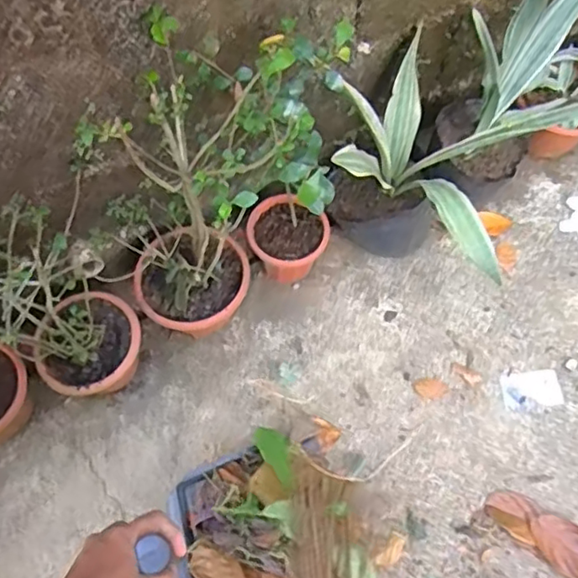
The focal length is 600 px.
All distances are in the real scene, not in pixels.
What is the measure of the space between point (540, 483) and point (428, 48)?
806 millimetres

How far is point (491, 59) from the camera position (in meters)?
1.019

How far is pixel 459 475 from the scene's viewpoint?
1.051m

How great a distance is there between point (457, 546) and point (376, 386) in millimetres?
298

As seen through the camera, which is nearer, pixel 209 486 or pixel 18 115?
pixel 18 115

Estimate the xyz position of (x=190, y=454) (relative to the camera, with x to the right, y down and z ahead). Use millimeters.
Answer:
(-176, 295, 1072)

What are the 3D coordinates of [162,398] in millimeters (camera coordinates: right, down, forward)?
(-234, 202, 1114)

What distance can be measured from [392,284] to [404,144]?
27.4cm

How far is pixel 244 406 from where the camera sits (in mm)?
1102

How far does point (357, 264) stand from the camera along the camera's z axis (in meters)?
1.219

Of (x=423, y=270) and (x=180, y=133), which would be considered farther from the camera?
(x=423, y=270)

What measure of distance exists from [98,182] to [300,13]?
0.413 m

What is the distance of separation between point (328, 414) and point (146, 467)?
13.31 inches

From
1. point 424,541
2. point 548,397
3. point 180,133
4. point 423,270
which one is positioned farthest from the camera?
point 423,270

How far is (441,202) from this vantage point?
0.989 metres

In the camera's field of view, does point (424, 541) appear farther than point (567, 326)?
No

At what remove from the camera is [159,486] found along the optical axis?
1057 millimetres

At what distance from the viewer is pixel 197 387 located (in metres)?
1.125

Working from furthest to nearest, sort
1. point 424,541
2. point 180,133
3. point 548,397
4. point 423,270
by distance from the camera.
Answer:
point 423,270 → point 548,397 → point 424,541 → point 180,133

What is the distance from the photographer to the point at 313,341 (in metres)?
1.157

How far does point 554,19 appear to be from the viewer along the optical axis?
971 mm

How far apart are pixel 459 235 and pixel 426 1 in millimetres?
401

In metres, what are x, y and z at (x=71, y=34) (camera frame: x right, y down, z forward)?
(-0.265, -0.311, 0.737)
